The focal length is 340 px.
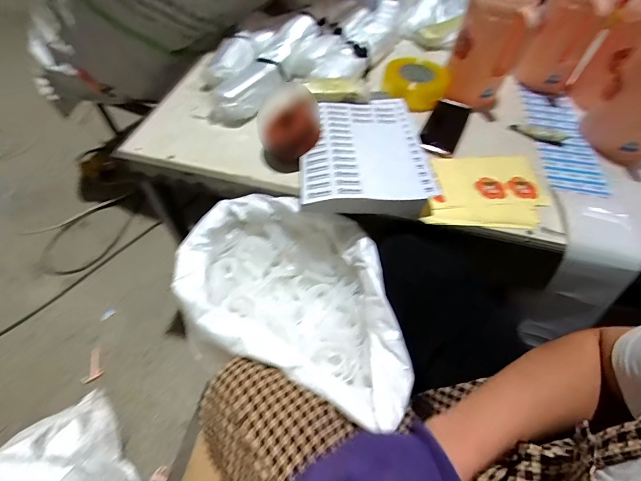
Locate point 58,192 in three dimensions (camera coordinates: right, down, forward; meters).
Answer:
(-1.022, -0.186, 1.335)

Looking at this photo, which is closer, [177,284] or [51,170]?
[177,284]

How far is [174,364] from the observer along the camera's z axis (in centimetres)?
99.4

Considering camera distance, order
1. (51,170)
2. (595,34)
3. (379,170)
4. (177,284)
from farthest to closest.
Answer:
(51,170) > (595,34) > (379,170) > (177,284)

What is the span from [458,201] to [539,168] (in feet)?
0.681

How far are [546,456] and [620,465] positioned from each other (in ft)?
0.306

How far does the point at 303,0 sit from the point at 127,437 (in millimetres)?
1261

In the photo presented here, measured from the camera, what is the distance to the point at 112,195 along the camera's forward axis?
4.336ft

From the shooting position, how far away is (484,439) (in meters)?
0.314

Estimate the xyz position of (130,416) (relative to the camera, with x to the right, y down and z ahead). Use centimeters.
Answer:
(-50.7, 47.0, 91.4)

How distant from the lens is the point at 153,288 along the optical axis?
1.077 meters

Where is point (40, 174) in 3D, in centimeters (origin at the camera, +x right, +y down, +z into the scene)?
(-112.3, -26.6, 137.2)

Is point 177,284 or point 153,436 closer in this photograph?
point 177,284

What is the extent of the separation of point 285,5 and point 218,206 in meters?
0.734

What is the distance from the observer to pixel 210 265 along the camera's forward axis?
563mm

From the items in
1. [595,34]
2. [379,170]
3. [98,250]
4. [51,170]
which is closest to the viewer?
[379,170]

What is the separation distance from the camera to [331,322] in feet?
1.898

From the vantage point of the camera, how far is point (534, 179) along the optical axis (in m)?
0.628

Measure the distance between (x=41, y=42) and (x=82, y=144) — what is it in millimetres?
527

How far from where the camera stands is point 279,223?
640 millimetres

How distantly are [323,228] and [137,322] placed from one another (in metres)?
0.758

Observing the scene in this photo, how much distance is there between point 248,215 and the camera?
61.0 centimetres

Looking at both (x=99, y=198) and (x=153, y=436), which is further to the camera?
(x=99, y=198)
